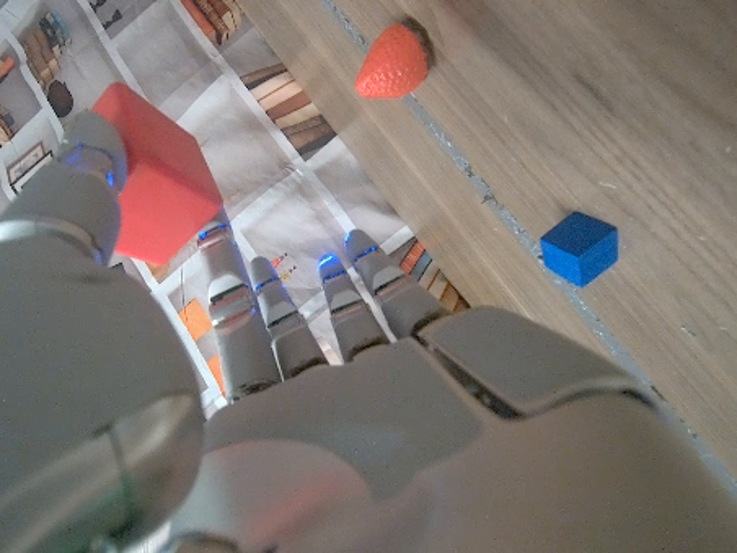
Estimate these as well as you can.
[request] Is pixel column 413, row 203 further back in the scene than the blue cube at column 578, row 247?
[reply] yes
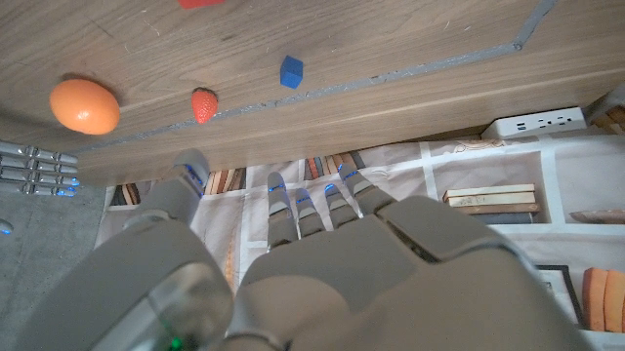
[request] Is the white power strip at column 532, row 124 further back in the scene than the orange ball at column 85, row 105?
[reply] yes
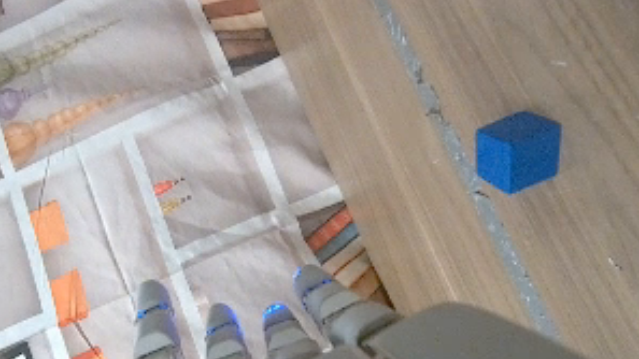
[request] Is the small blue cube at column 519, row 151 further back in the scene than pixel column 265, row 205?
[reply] no
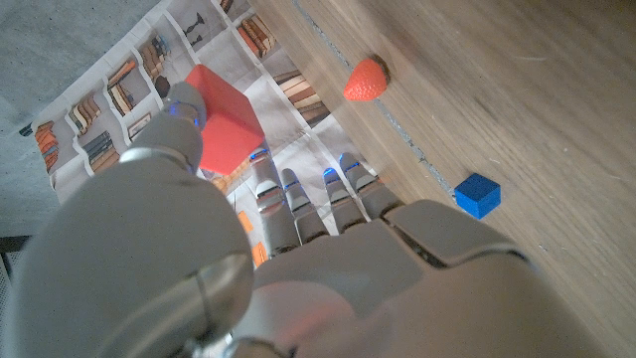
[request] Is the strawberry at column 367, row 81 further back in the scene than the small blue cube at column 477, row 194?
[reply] yes
